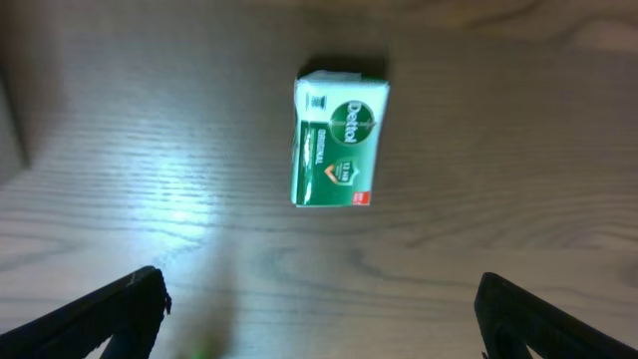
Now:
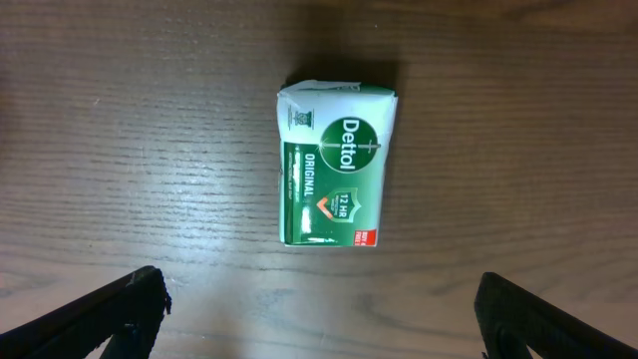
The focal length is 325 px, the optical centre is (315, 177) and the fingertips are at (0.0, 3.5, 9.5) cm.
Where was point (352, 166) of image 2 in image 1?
[354, 139]
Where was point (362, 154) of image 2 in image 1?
[362, 130]
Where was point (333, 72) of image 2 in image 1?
[337, 64]
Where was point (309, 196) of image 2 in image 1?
[319, 164]
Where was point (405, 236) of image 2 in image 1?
[388, 198]
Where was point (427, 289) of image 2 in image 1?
[405, 243]
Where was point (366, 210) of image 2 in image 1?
[362, 176]
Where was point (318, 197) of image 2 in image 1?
[326, 165]
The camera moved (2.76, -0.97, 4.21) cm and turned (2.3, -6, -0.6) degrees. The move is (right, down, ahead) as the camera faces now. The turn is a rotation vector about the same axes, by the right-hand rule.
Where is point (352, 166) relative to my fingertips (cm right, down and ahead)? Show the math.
Match in image 1: (354, 139)
Lens distortion: small
With the camera's turn undone = (354, 139) rotated by (-2.3, 6, 0.6) degrees = (389, 152)
Shift in x = 389 - 352 = 37 px
Pixels from centre = 389 - 315 = 74 px
Depth = (focal length * move right - pixels from centre * move ahead) / shift = (325 * 2.76 - 74 * 4.21) / 37 = (897 - 311.54) / 37 = 585.46 / 37 = 15.8 cm
Right of the camera = (x - centre x) * depth / focal length = (352 - 315) * 15.8 / 325 = 1.8 cm
Down from the camera = (y - centre y) * depth / focal length = (166 - 177) * 15.8 / 325 = -0.5 cm
Offset = (right, down, depth) - fingertips = (1.8, -0.5, 15.8) - (0.0, 3.5, 9.5) = (1.8, -4.0, 6.3) cm
Is that point where the fingertips would close? no
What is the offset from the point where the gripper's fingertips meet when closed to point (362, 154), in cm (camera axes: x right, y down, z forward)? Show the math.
Match in image 1: (362, 130)
Lens distortion: small
With the camera's turn undone = (362, 130) rotated by (-2.3, 6, 0.6) degrees = (398, 143)
Shift in x = 398 - 362 = 36 px
Pixels from centre = 398 - 315 = 83 px
Depth = (focal length * move right - pixels from centre * move ahead) / shift = (325 * 2.76 - 83 * 4.21) / 36 = (897 - 349.43) / 36 = 547.57 / 36 = 15.2 cm
Right of the camera = (x - centre x) * depth / focal length = (362 - 315) * 15.2 / 325 = 2.2 cm
Down from the camera = (y - centre y) * depth / focal length = (154 - 177) * 15.2 / 325 = -1.1 cm
Offset = (right, down, depth) - fingertips = (2.2, -1.1, 15.2) - (0.0, 3.5, 9.5) = (2.2, -4.6, 5.7) cm
Is that point where the fingertips would close? no
